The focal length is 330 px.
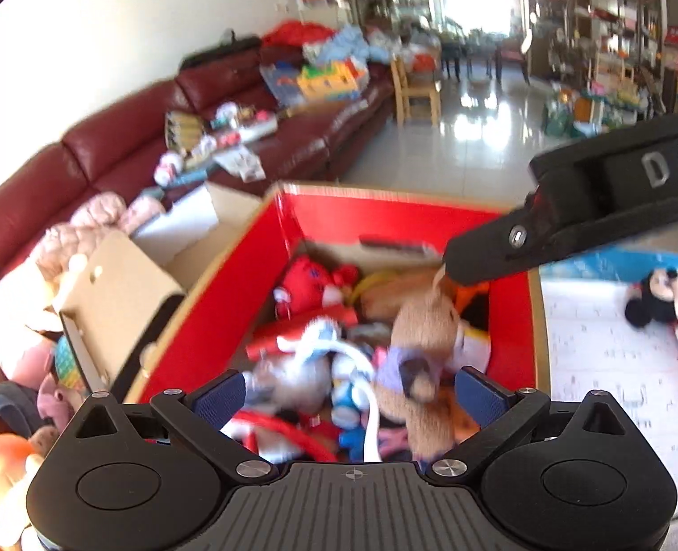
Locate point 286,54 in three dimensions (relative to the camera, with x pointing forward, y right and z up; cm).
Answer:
(196.0, -38.3, 155.9)

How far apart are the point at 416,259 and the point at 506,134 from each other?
2424mm

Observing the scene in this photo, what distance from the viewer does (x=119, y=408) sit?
7.4 centimetres

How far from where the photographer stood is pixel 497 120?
242.0 centimetres

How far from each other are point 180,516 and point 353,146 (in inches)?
71.57

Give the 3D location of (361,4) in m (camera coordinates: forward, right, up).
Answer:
(3.118, 0.231, 3.360)

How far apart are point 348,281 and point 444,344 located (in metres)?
0.196

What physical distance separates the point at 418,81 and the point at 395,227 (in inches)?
100.97

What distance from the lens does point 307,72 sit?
175.0cm

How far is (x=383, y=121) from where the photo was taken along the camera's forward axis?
2.156m

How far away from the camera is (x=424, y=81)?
2.322m

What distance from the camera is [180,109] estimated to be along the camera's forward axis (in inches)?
52.18

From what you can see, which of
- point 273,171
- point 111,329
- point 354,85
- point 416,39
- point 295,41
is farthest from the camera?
point 416,39

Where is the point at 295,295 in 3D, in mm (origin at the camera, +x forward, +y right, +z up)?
(340, -44, -20)

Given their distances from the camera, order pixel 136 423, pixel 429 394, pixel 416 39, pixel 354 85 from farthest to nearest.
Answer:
pixel 416 39
pixel 354 85
pixel 429 394
pixel 136 423

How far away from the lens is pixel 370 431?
195 millimetres

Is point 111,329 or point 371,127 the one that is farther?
point 371,127

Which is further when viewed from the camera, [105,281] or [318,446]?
[105,281]

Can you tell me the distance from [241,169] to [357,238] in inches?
33.30

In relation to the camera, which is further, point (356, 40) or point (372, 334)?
point (356, 40)

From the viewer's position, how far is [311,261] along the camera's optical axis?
361 mm

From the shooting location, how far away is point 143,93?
1178mm

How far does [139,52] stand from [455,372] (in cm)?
189.0
